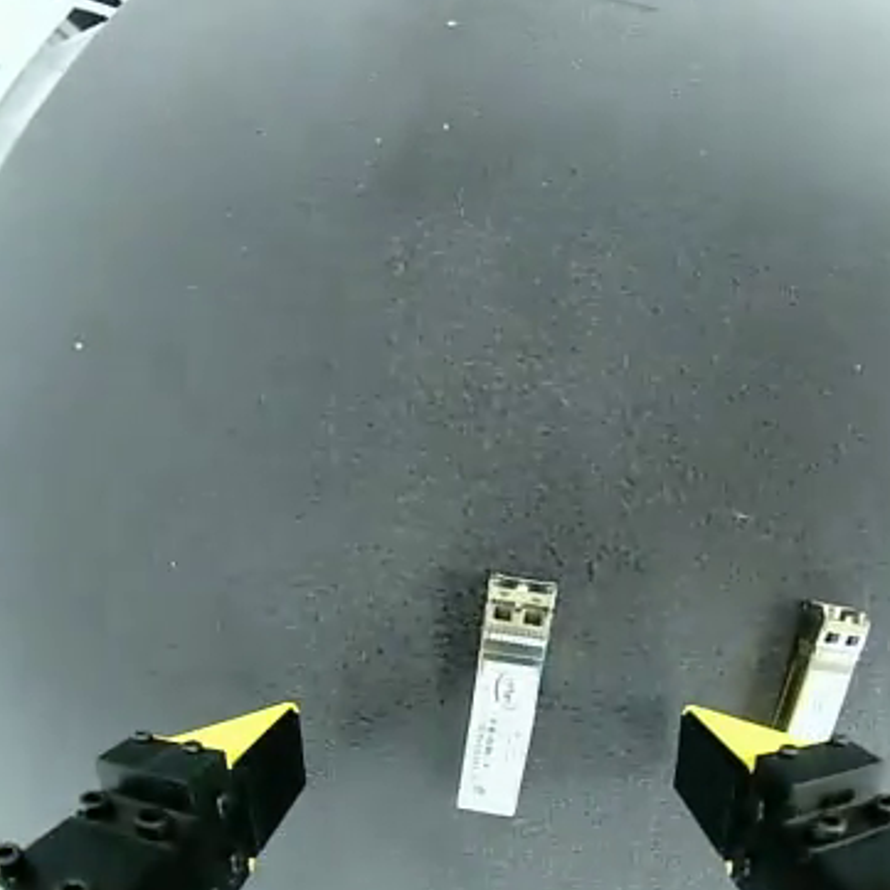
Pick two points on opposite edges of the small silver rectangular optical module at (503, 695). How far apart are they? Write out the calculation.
Real span ~ 1.4 cm
Edges: (473, 691), (536, 700)
Span in the image = sqrt((536 - 473)**2 + (700 - 691)**2) = 64 px
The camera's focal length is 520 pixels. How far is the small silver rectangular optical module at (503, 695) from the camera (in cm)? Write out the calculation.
Distance = focal length * real span / span in the image = 520 * 1.4 / 64 = 11.4 cm
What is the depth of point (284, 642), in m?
0.120
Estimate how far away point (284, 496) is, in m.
0.120
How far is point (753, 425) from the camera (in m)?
0.109
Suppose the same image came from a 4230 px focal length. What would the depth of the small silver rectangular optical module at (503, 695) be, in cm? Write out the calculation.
Distance = focal length * real span / span in the image = 4230 * 1.4 / 64 = 92.5 cm
